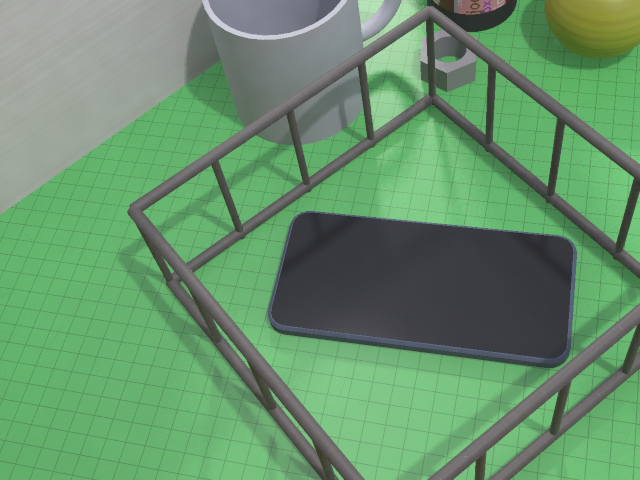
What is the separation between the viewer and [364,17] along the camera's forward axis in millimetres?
587

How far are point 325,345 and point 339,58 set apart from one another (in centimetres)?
15.4

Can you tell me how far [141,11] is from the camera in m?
0.52

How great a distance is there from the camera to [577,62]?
54.5 cm

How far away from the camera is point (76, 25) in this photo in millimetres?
491

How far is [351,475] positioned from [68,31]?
0.28m

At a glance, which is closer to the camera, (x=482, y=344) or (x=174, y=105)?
(x=482, y=344)

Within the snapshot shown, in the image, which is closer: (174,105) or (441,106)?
(441,106)

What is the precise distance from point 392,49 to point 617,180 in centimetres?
16.1

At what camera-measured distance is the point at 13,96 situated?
1.617 ft

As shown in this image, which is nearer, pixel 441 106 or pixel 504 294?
pixel 504 294

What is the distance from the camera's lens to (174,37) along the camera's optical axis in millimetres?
544

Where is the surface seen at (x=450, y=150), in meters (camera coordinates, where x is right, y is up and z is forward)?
(0.074, 0.051, 0.523)

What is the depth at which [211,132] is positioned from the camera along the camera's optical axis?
0.55 metres

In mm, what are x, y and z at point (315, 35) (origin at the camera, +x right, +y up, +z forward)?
(-2, 104, 471)

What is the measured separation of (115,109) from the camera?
1.800 ft

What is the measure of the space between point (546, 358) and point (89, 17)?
29.6cm
